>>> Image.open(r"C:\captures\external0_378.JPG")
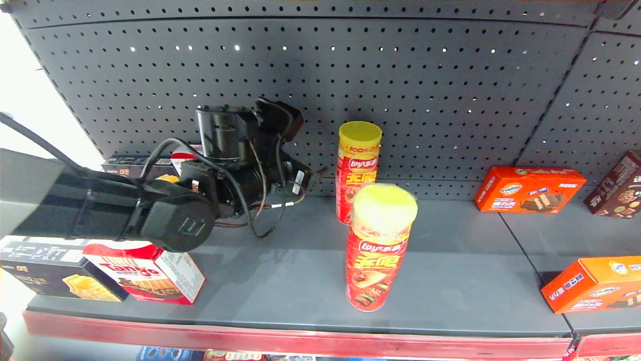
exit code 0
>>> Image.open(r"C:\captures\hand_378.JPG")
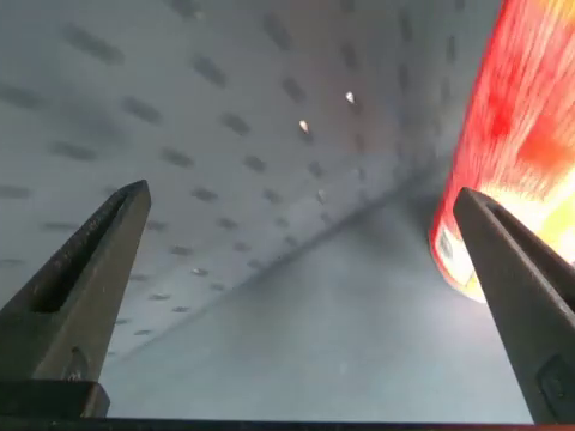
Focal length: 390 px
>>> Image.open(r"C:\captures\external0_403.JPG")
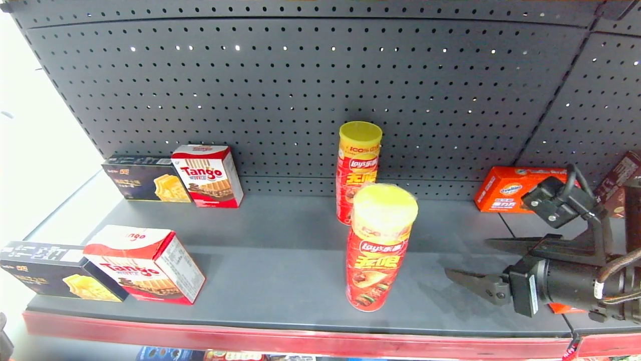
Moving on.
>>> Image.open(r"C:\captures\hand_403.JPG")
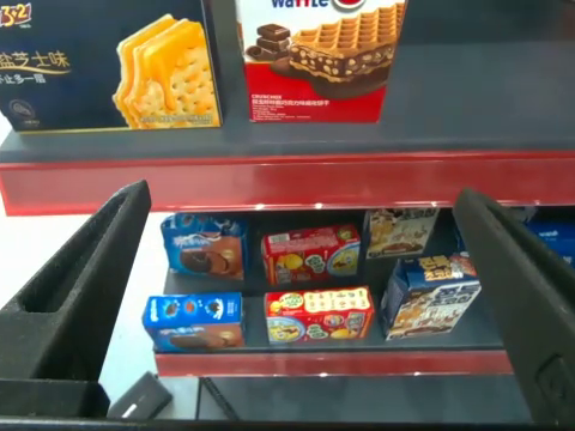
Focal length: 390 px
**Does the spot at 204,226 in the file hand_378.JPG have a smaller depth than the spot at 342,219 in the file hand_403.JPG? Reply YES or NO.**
YES.

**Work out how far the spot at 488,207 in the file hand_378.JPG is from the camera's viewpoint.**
5 inches.

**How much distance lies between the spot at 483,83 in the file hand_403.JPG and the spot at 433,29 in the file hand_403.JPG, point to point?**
4 inches.

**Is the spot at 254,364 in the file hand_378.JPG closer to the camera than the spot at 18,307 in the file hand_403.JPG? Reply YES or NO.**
NO.

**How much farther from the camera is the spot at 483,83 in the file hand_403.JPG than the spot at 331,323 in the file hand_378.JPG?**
4 inches.

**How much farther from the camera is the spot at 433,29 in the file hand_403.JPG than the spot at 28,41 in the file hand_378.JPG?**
11 inches.

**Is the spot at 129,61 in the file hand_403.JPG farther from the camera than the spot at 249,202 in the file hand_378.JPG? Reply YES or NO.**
YES.

